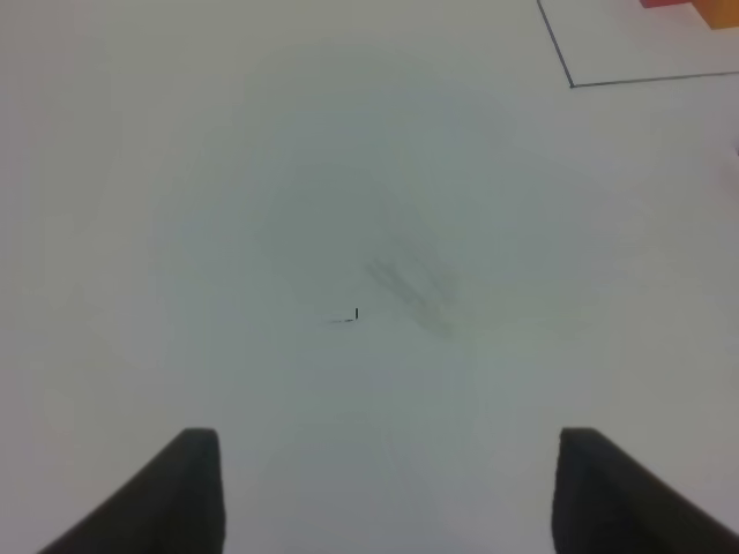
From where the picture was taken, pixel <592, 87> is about five hundred nine millimetres away.
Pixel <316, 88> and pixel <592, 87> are two hundred millimetres apart.
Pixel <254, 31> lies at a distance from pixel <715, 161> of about three hundred forty-eight millimetres.
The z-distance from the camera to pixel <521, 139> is four hundred eighty-three millimetres.
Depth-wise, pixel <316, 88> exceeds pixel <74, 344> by one hundred twelve millimetres.
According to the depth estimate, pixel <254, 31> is five hundred forty-seven millimetres from the camera.
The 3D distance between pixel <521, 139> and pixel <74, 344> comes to three hundred thirteen millimetres.
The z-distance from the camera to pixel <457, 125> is four hundred ninety-one millimetres.
